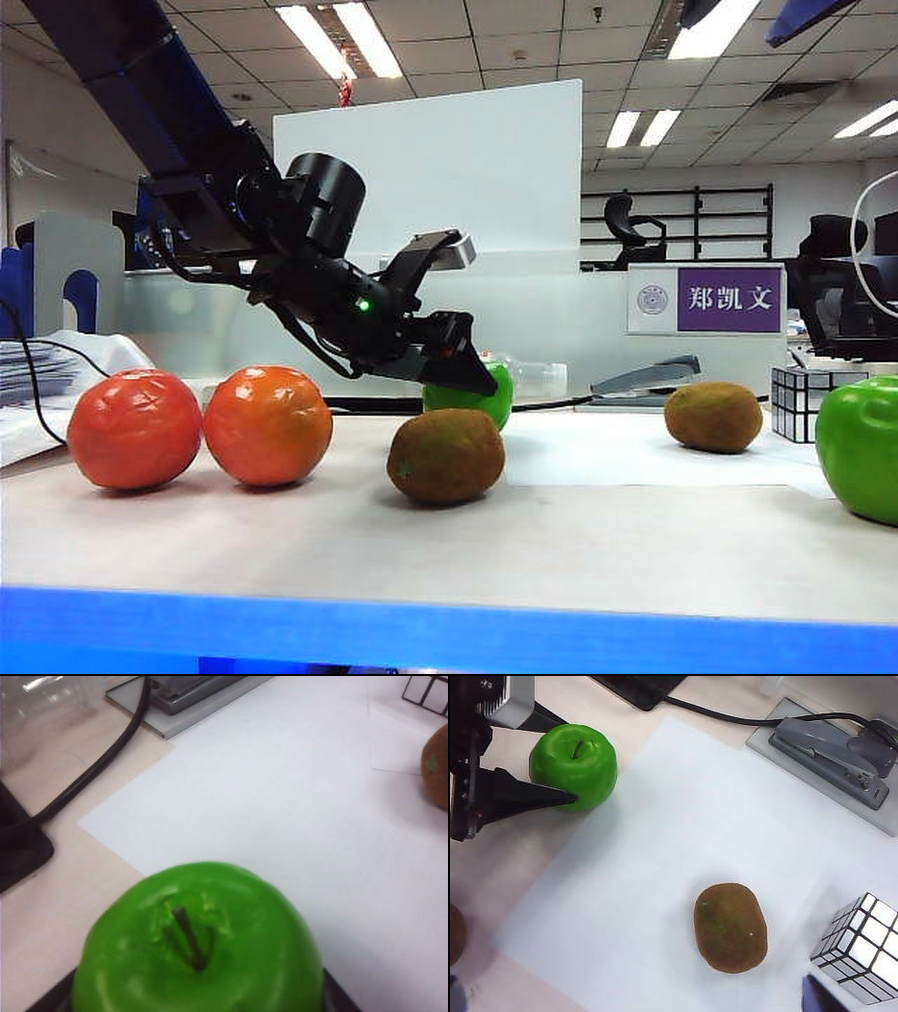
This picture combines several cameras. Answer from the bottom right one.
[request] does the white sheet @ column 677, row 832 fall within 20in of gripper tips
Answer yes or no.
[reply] Yes.
